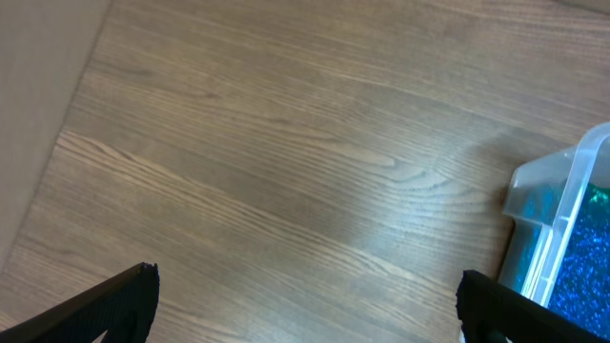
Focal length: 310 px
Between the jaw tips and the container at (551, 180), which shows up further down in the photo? the jaw tips
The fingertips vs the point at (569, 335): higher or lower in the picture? higher
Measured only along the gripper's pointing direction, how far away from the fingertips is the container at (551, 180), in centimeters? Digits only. 18.5
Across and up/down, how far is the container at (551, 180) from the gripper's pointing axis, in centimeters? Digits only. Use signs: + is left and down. -23.0, 6.1
